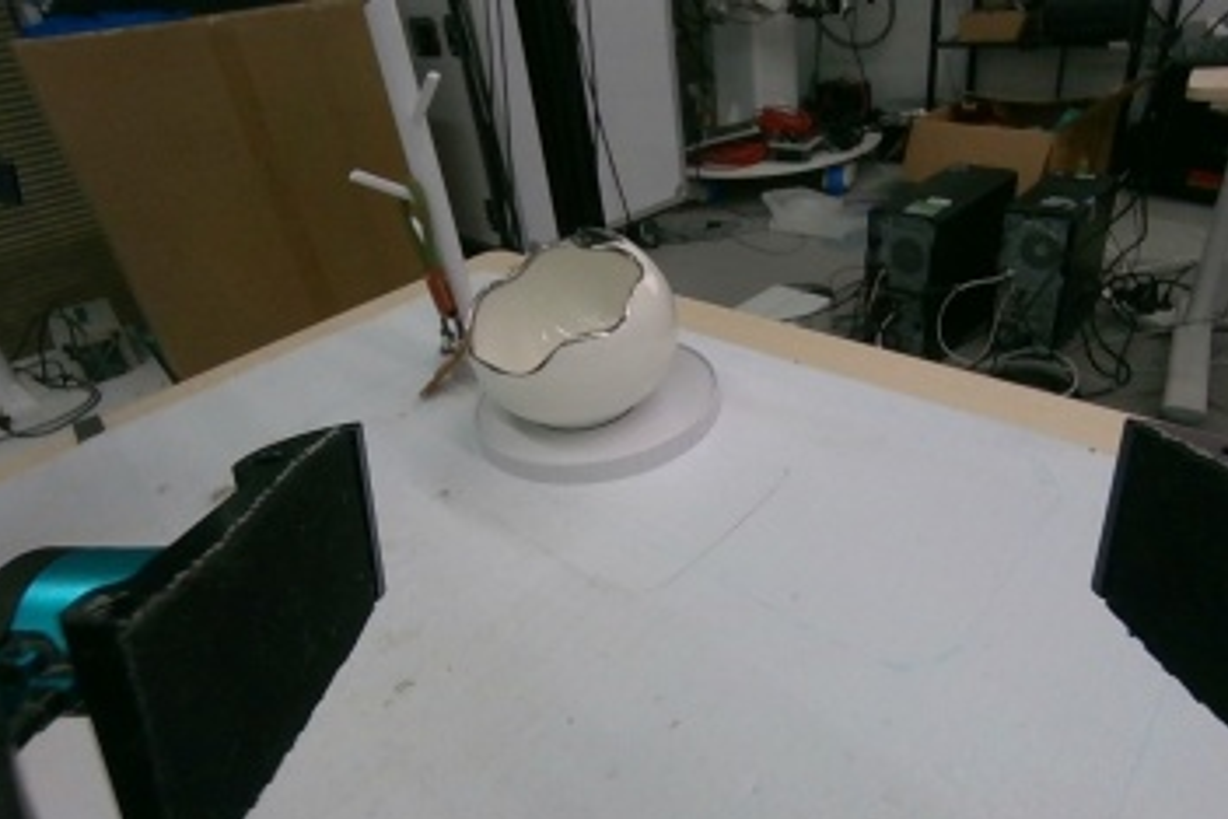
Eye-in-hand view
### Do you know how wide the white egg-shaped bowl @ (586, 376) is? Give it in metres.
0.126 m.

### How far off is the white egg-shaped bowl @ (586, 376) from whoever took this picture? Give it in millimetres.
435 mm.

